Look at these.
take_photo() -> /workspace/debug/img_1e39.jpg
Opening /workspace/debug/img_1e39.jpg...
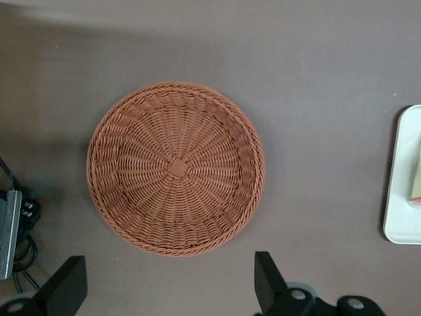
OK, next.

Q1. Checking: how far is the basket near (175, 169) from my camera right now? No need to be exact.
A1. The depth is 21in.

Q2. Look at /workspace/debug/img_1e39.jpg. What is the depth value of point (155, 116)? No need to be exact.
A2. 20in, roughly.

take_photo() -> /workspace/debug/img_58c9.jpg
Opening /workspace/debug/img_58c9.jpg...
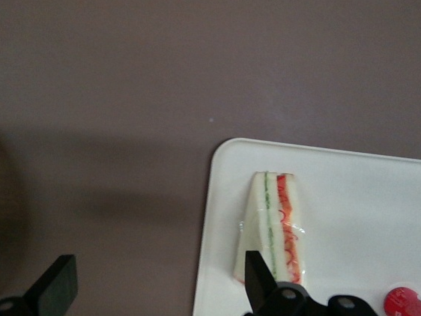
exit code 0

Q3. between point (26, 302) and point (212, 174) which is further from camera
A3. Point (212, 174) sits farther back.

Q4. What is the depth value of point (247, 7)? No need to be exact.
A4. Depth: 14in.

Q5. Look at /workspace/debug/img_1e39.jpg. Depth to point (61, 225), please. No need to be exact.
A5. About 21in.

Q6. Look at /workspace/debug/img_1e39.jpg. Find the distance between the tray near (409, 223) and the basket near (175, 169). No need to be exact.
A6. approx 18in

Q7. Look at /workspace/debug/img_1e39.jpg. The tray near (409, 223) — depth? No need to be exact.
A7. It's roughly 22in from the lens.

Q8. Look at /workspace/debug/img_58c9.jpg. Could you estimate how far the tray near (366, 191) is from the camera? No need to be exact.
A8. Roughly 15in from the viewpoint.

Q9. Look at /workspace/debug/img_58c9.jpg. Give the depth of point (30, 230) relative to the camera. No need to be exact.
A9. Estimated at 14in.

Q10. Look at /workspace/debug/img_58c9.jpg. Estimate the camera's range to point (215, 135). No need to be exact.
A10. Estimated at 14in.

